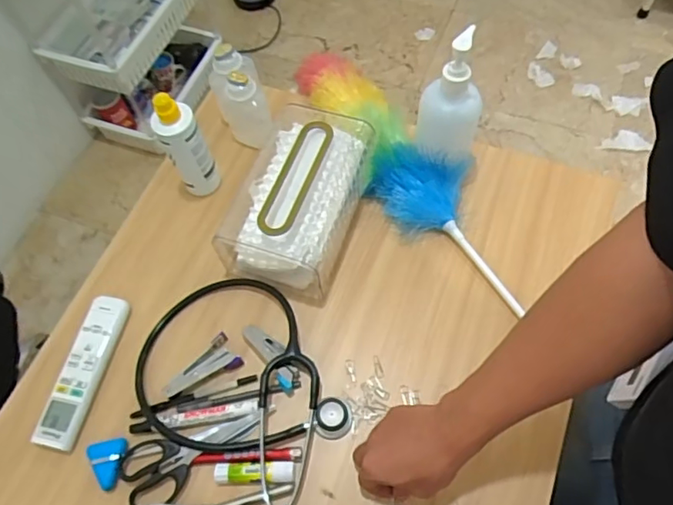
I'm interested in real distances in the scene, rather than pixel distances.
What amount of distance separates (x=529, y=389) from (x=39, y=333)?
1.384 meters

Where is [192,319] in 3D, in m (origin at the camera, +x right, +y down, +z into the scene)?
(-0.174, 0.081, 0.663)

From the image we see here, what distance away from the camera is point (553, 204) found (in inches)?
28.03

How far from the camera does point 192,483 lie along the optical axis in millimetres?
581

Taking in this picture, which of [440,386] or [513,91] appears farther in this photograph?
[513,91]

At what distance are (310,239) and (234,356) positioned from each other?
0.161 meters

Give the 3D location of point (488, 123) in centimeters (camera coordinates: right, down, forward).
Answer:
(46.4, -39.4, 168.1)

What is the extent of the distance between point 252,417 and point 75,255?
1170 millimetres

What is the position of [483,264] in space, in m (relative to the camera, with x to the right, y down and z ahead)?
(0.180, 0.015, 0.675)

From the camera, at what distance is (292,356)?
61.7cm

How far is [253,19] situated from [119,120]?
1.993 ft

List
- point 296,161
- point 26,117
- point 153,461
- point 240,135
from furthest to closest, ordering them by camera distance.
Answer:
point 26,117 → point 240,135 → point 296,161 → point 153,461

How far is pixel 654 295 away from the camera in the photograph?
349 mm

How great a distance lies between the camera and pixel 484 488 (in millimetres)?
567

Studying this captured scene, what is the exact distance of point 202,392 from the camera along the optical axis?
2.050 ft

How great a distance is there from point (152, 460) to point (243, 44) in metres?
1.580

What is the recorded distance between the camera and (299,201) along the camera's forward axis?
639mm

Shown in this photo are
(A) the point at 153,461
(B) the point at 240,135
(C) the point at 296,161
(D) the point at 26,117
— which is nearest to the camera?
(A) the point at 153,461

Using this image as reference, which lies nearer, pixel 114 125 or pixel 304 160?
pixel 304 160

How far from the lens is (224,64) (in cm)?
71.7

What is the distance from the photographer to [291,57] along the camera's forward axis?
6.069 ft

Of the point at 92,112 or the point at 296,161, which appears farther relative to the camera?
the point at 92,112

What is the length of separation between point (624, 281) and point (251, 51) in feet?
5.654
